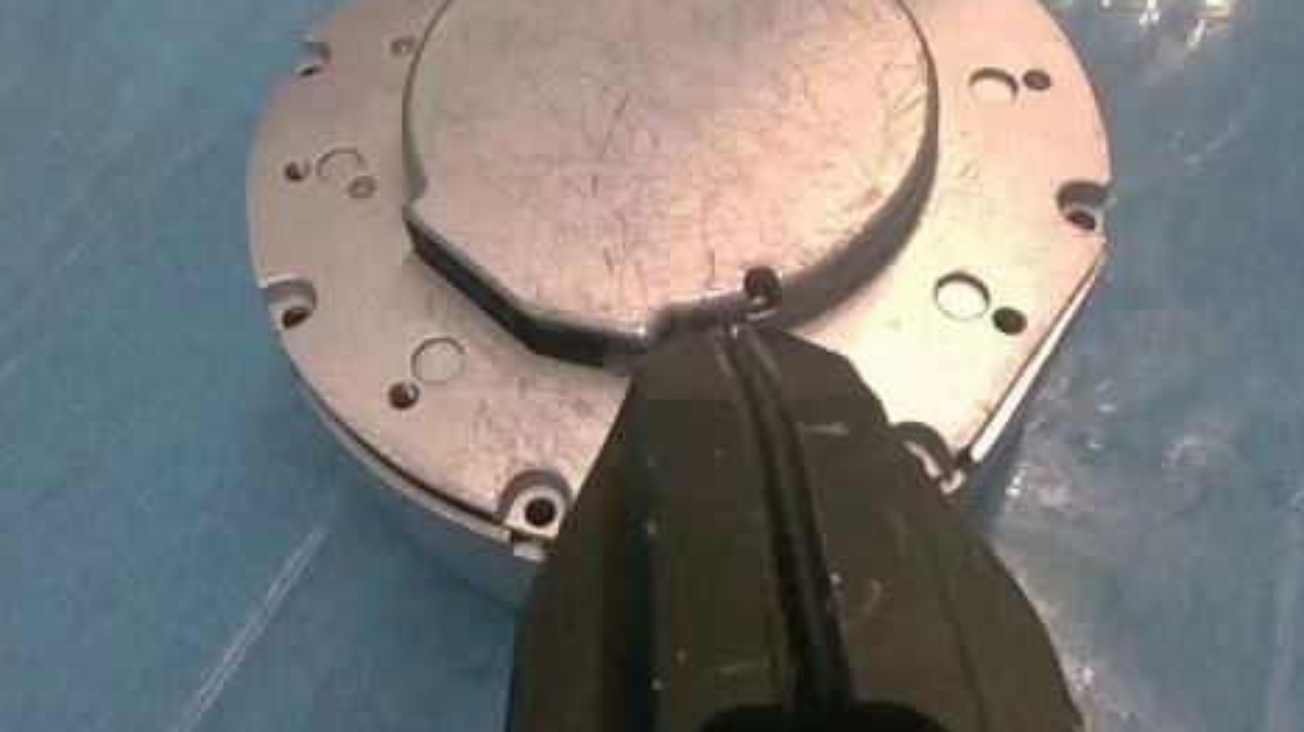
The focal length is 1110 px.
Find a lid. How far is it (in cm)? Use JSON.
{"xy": [674, 129], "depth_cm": 12.0}
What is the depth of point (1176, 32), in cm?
17.7
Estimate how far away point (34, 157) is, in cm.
18.8
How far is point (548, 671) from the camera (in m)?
0.062
